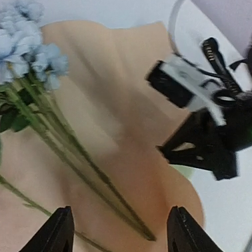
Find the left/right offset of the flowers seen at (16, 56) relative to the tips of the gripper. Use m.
Maybe 0.133 m left.
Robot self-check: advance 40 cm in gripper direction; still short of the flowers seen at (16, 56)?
no
